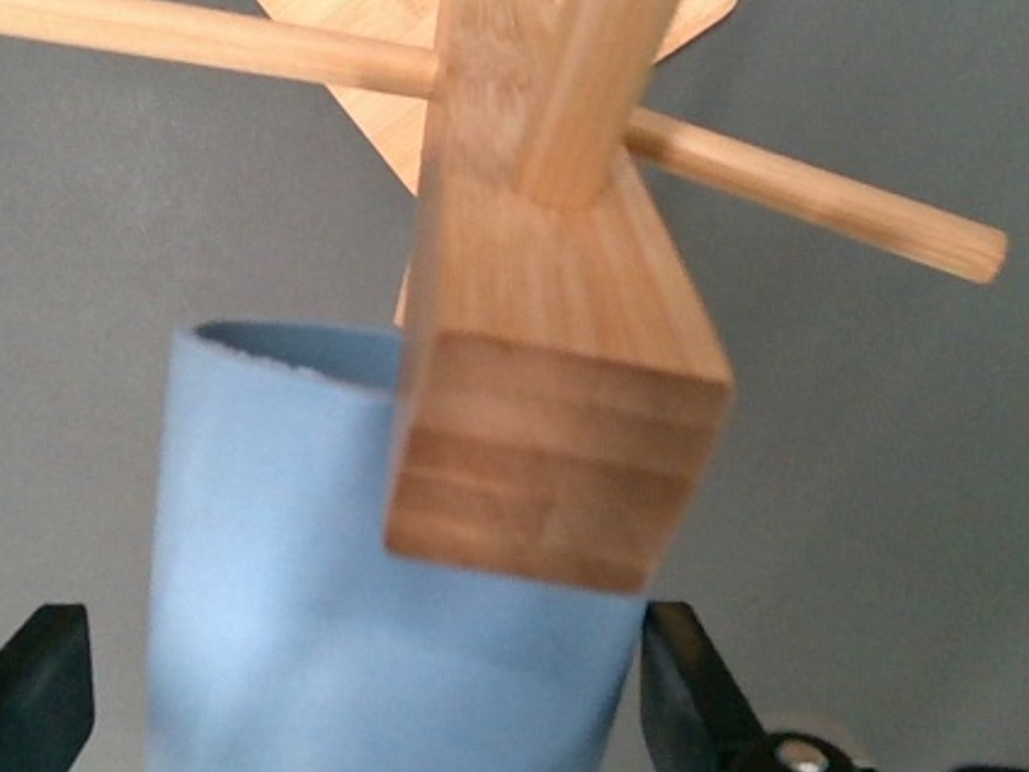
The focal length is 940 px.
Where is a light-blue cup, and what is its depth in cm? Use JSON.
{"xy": [372, 714], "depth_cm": 11.7}
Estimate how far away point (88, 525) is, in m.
0.539
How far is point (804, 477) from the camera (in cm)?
49.6
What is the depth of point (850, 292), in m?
0.444
